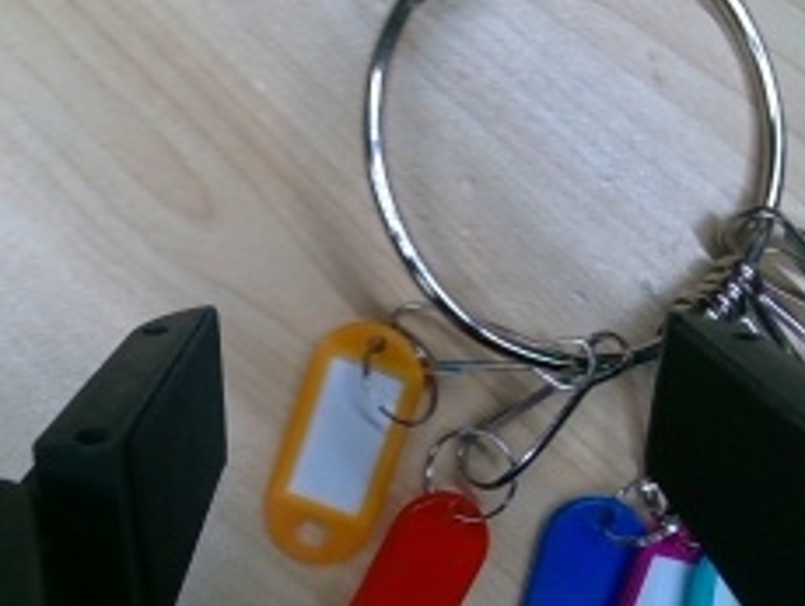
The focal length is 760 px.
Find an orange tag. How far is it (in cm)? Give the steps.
Position in the image: (337, 439)
Edges: (296, 559), (388, 328)
Apparent size = √((388 − 296)² + (559 − 328)²) = 249 px
True size ≈ 4.8 cm
Depth = focal length × true size ÷ apparent size = 760 × 4.8 ÷ 249 = 14.7 cm
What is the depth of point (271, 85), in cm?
14.4
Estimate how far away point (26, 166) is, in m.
0.14
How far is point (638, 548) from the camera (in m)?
0.15
